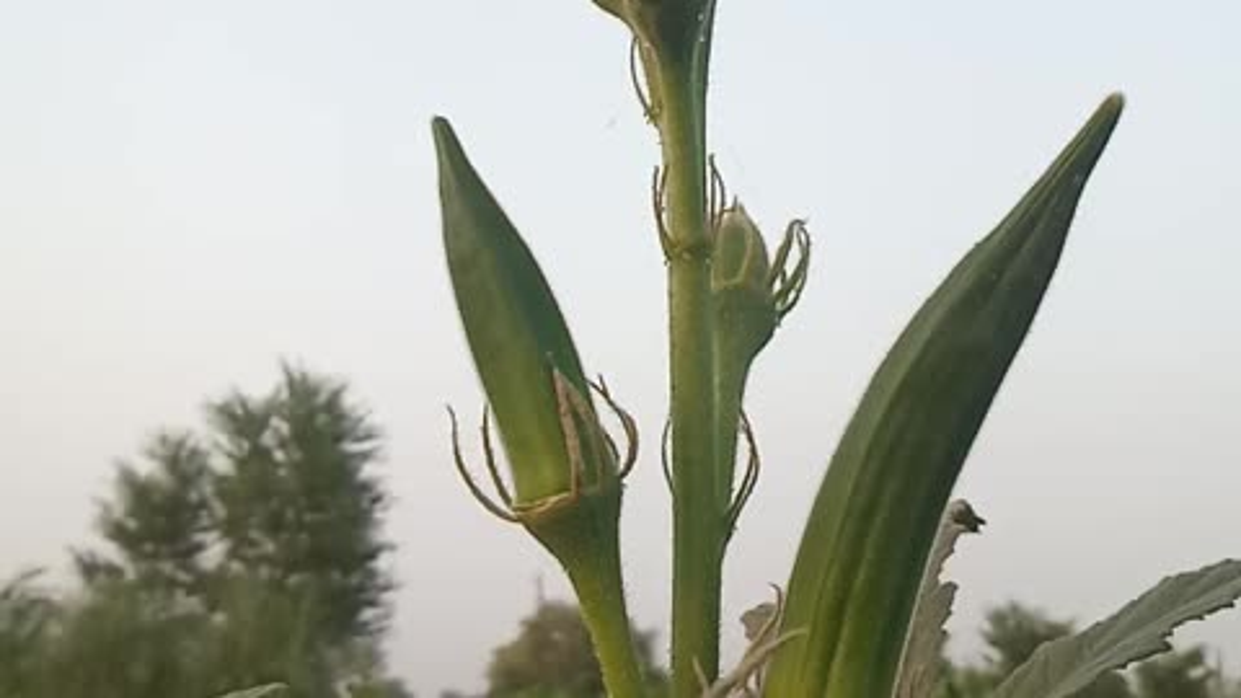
The green okra pod near x=515, y=337 lies at roughly 583 millimetres from the camera.
From where the picture was taken, the bud with spiky sepals near x=748, y=319 is about 611 millimetres away.
The surface at x=1185, y=601 sits 607 millimetres from the camera.
The camera sees the surface at x=952, y=327 at a depth of 566 millimetres.
The surface at x=489, y=363 has a depth from the camera of 583 millimetres.
The straight-line distance between the bud with spiky sepals near x=748, y=319 and the surface at x=952, y=327 is 59 millimetres.
The surface at x=898, y=412 is at a depth of 570 millimetres.
